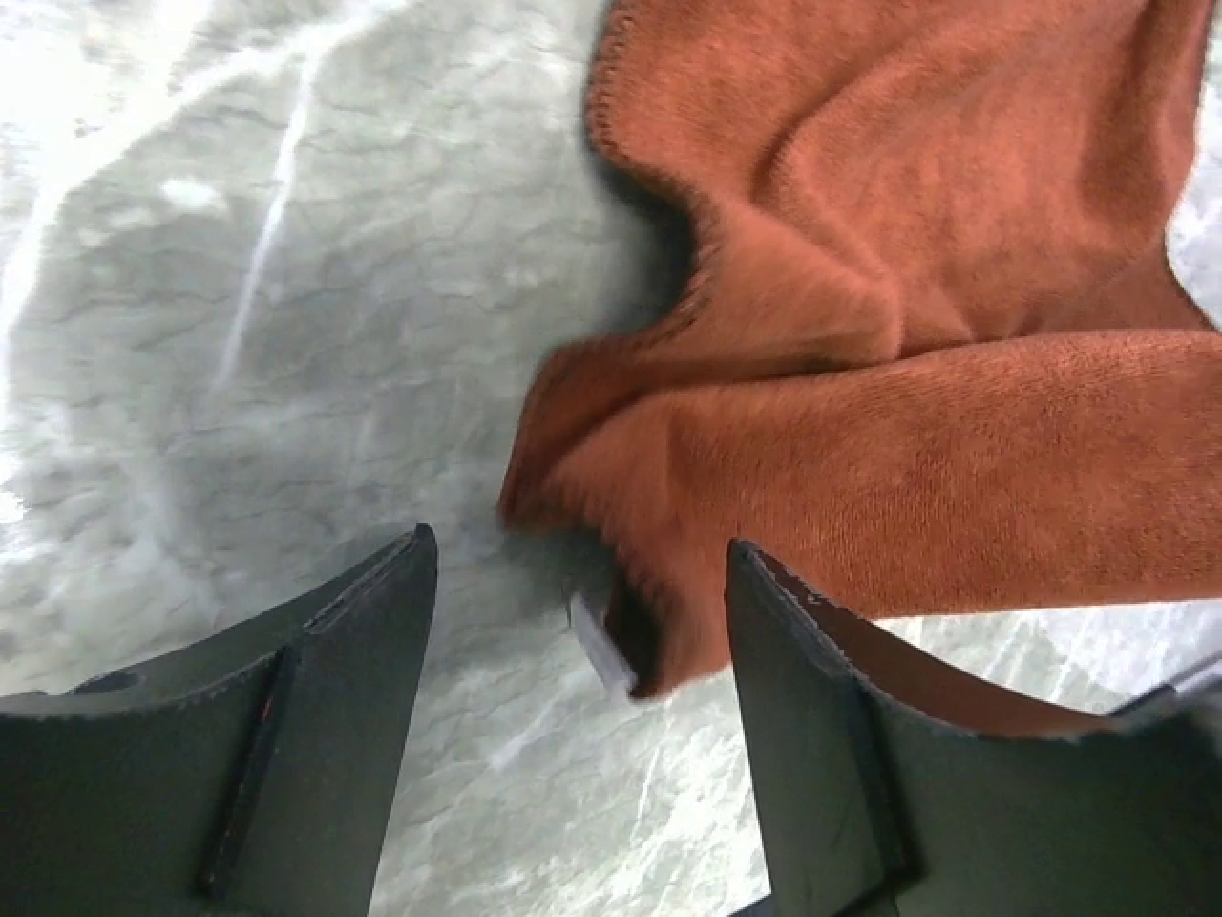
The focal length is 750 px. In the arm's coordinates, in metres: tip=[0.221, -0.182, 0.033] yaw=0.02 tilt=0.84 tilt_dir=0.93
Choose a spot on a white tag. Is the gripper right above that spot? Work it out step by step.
White tag: at (596, 639)
Going straight down, the gripper lands at: (535, 527)
Offset right in the picture ≈ 0.014 m
Offset up in the picture ≈ -0.029 m
Picture right, in the arm's axes = (cos(yaw), sin(yaw)) = (cos(0.02), sin(0.02)) = (1.000, 0.020)
Picture up, in the arm's axes = (-sin(yaw), cos(yaw)) = (-0.020, 1.000)
Move = offset right * picture right + offset up * picture up = 0.014 * (1.000, 0.020) + (-0.029) * (-0.020, 1.000) = (0.015, -0.029) m
Goal = tip + move = (0.221, -0.182) + (0.015, -0.029) = (0.236, -0.211) m
Length of the move = sqrt(0.015^2 + (-0.029)^2) = 0.033 m
Lined up (within 0.02 m)? 0.033 >= 0.02, so no
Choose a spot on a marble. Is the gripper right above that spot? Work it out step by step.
Marble: at (308, 230)
Going straight down, the gripper lands at: (535, 527)
Offset right in the picture ≈ -0.042 m
Offset up in the picture ≈ 0.061 m
Picture right, in the arm's axes = (cos(yaw), sin(yaw)) = (cos(0.02), sin(0.02)) = (1.000, 0.020)
Picture up, in the arm's axes = (-sin(yaw), cos(yaw)) = (-0.020, 1.000)
Move = offset right * picture right + offset up * picture up = -0.042 * (1.000, 0.020) + 0.061 * (-0.020, 1.000) = (-0.043, 0.060) m
Goal = tip + move = (0.221, -0.182) + (-0.043, 0.060) = (0.178, -0.122) m
Length of the move = sqrt((-0.043)^2 + 0.060^2) = 0.074 m
Lined up (within 0.02 m)? 0.074 >= 0.02, so no
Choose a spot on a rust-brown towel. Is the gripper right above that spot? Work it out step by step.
Rust-brown towel: at (930, 377)
Going straight down, the gripper lands at: (535, 527)
Offset right in the picture ≈ 0.085 m
Offset up in the picture ≈ 0.031 m
Picture right, in the arm's axes = (cos(yaw), sin(yaw)) = (cos(0.02), sin(0.02)) = (1.000, 0.020)
Picture up, in the arm's axes = (-sin(yaw), cos(yaw)) = (-0.020, 1.000)
Move = offset right * picture right + offset up * picture up = 0.085 * (1.000, 0.020) + 0.031 * (-0.020, 1.000) = (0.084, 0.033) m
Goal = tip + move = (0.221, -0.182) + (0.084, 0.033) = (0.305, -0.149) m
Length of the move = sqrt(0.084^2 + 0.033^2) = 0.090 m
Lined up (within 0.02 m)? 0.090 >= 0.02, so no
